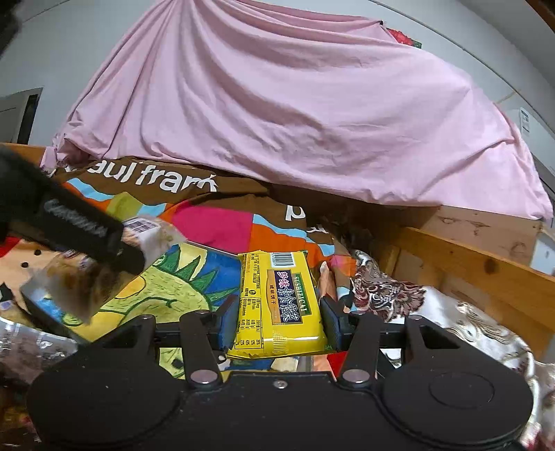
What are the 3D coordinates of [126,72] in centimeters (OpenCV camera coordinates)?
(-56.6, -61.2, 68.1)

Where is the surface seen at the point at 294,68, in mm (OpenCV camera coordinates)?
(36, -454, 584)

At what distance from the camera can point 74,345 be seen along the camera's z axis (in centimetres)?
17.8

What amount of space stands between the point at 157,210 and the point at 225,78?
1.451 feet

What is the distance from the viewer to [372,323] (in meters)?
0.087

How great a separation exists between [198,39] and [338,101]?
56.0cm

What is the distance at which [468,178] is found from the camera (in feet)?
1.496

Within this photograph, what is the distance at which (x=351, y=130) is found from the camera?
516 mm

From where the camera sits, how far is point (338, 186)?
1.780 ft

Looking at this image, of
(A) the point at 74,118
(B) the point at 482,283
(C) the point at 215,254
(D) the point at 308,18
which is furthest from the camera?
(D) the point at 308,18

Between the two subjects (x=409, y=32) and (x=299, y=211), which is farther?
(x=409, y=32)

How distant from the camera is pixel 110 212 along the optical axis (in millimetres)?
401

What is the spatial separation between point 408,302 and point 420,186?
283 millimetres

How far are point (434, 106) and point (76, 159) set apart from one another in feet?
3.444

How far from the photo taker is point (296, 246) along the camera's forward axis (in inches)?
18.41

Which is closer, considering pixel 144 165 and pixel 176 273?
pixel 176 273

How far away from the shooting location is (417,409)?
4.0cm

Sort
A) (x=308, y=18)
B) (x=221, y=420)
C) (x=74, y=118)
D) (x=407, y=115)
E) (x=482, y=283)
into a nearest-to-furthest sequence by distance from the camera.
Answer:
1. (x=221, y=420)
2. (x=482, y=283)
3. (x=407, y=115)
4. (x=74, y=118)
5. (x=308, y=18)

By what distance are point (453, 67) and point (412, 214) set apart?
1.528ft

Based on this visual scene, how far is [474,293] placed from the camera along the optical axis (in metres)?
0.298

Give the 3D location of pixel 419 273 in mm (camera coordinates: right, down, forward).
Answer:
(281, 70, 470)

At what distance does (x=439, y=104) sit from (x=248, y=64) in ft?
1.713

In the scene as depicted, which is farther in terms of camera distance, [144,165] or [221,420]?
[144,165]
